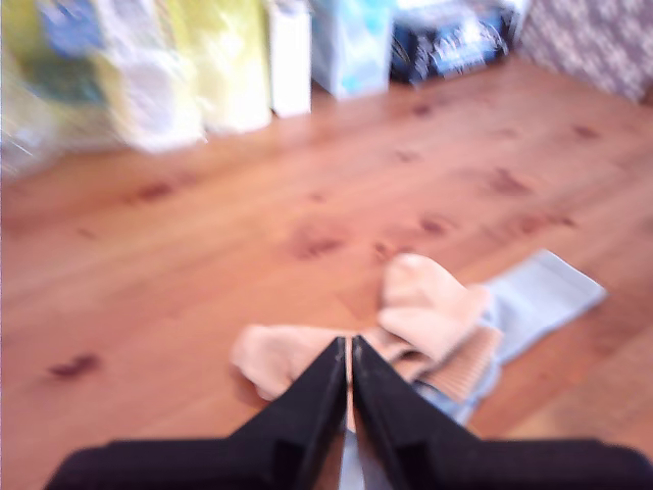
Operator: distance camera the beige socks seen at (429,302)
In inches, please. Digits only.
Robot: 14.4
Operator: Say which is more distant from the camera: the surface at (191,181) or the blue sock seen at (541,290).
Robot: surface at (191,181)
Operator: Answer this for the image: the surface at (282,309) closer to the camera than the surface at (330,19)?
Robot: Yes.
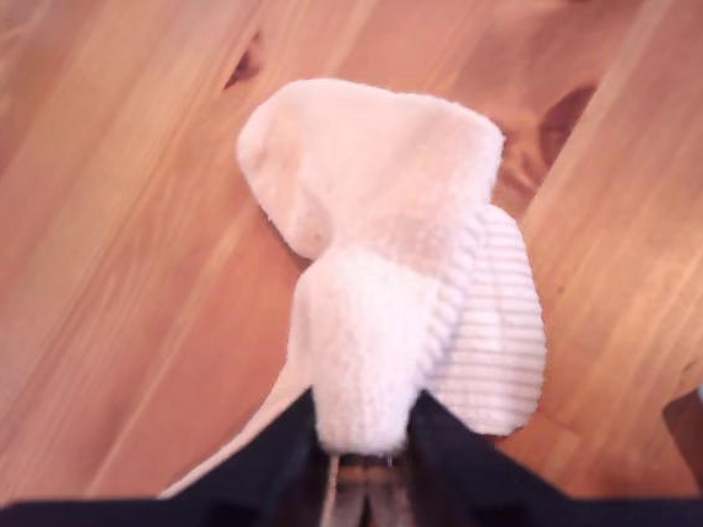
Operator: distance camera the surface at (387,184)
In inches, please. Digits only.
Robot: 4.9
Operator: Say which is more distant from the camera: the beige sock seen at (376,338) or the surface at (34,379).
Robot: surface at (34,379)
Operator: Answer this for the image: the surface at (11,168) closer to the camera than the surface at (84,467)?
Robot: No.
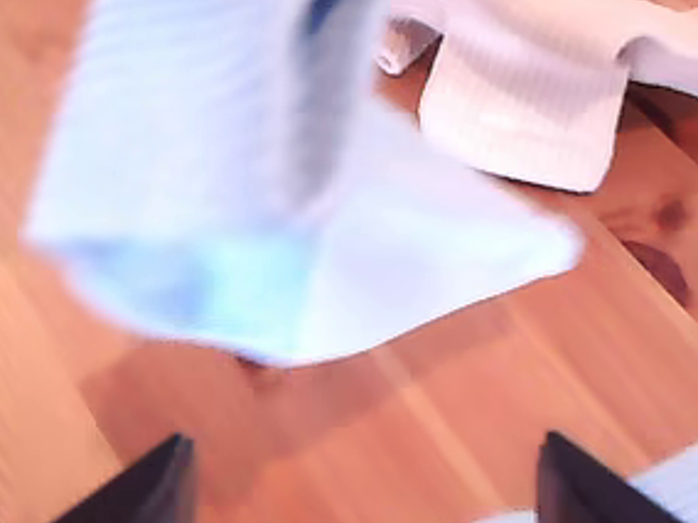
Operator: distance camera the hanging sock seen at (247,84)
In inches, please. Digits only.
Robot: 6.2
Operator: Say which is more distant from the camera: the surface at (121,359) or the surface at (165,467).
Robot: surface at (121,359)
Operator: Answer this for the image: the surface at (210,67) closer to the camera than the surface at (52,335)?
Robot: Yes.
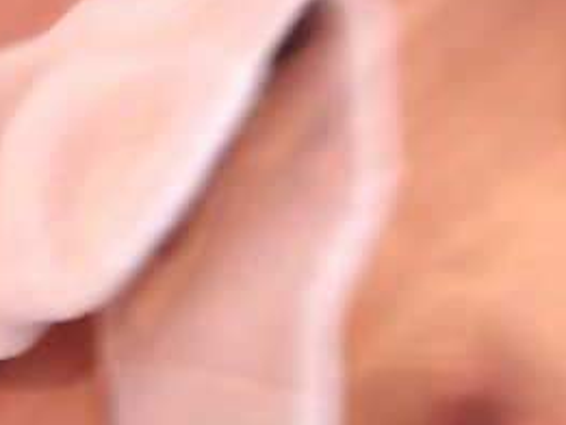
Operator: distance camera the surface at (541,252)
In inches, please. Digits only.
Robot: 6.1
